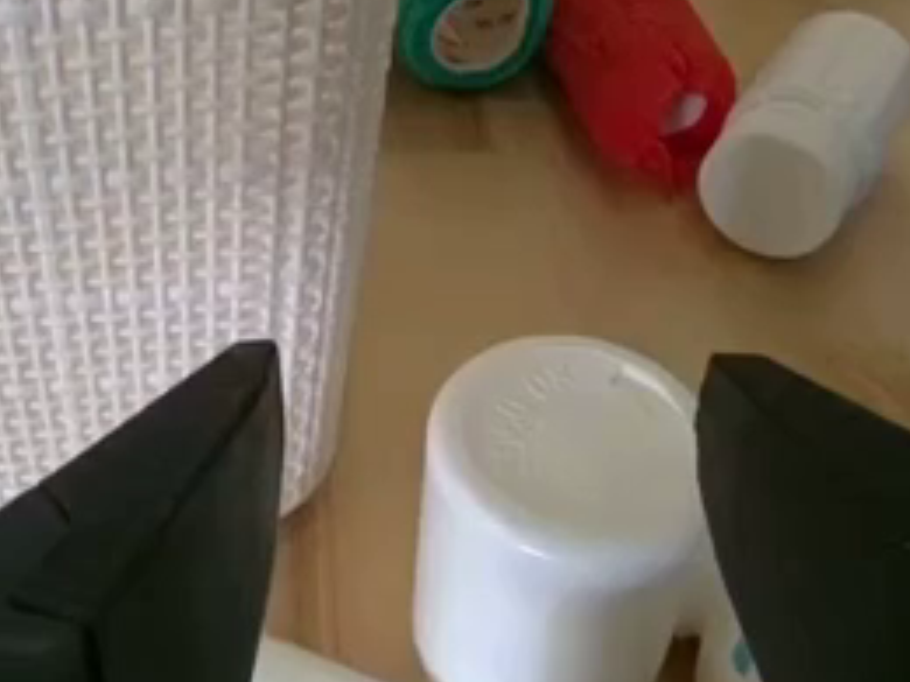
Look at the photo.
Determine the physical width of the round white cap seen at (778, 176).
~1.4 inches

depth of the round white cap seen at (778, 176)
~11.2 inches

